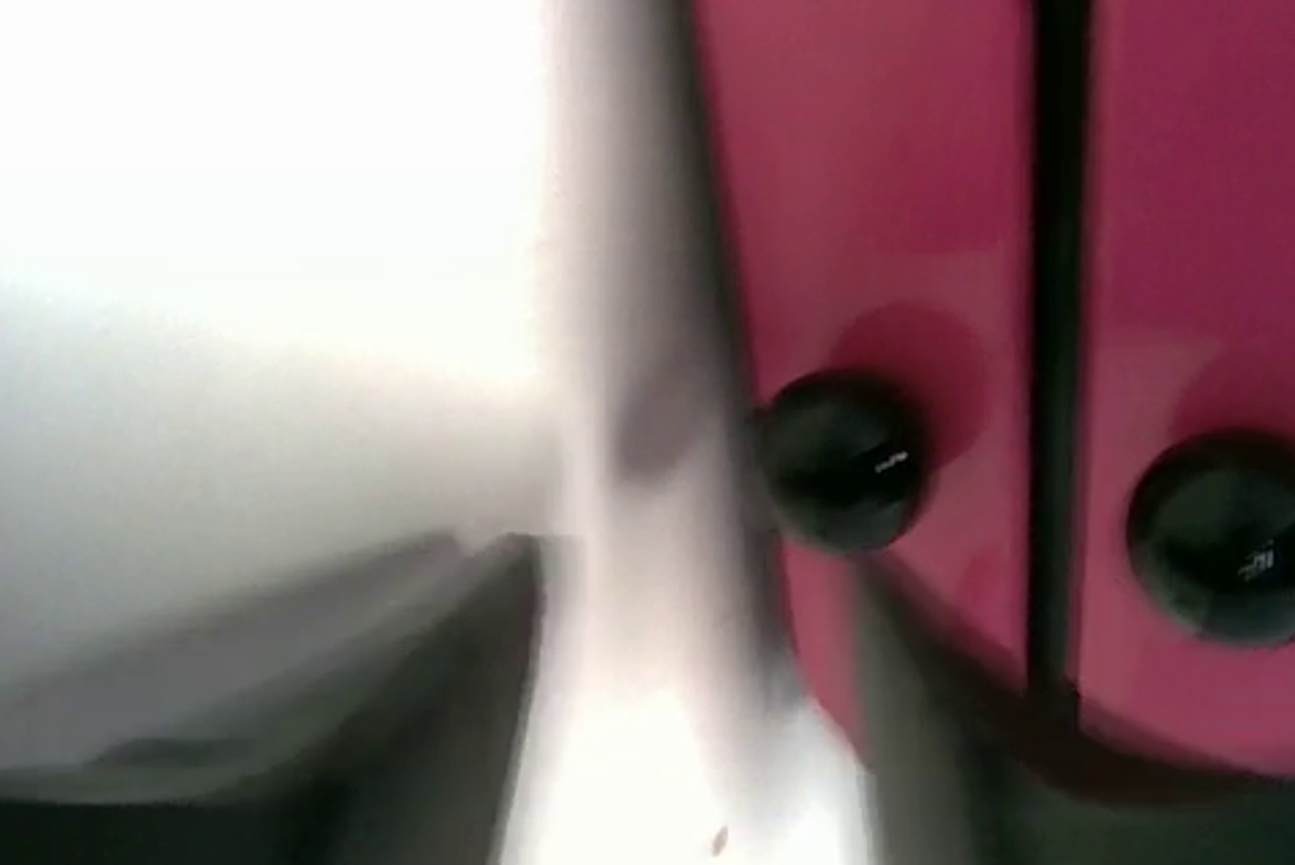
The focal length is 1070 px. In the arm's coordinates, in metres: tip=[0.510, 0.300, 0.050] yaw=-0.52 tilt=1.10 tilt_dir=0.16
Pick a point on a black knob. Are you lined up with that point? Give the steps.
Black knob: pixel (1241, 522)
Going straight down, the gripper lands at: (540, 519)
Gap right in the picture: about 0.034 m
Gap up in the picture: about 0.008 m
Picture right, in the arm's axes = (cos(yaw), sin(yaw)) = (cos(-0.52), sin(-0.52)) = (0.868, -0.497)
Picture up, in the arm's axes = (-sin(yaw), cos(yaw)) = (0.497, 0.868)
Move = gap right * picture right + gap up * picture up = 0.034 * (0.868, -0.497) + 0.008 * (0.497, 0.868) = (0.033, -0.010) m
Target = tip + move = (0.510, 0.300) + (0.033, -0.010) = (0.543, 0.290) m
Distance to move = sqrt(0.033^2 + (-0.010)^2) = 0.034 m
Lined up (within 0.02 m)? 0.034 >= 0.02, so no
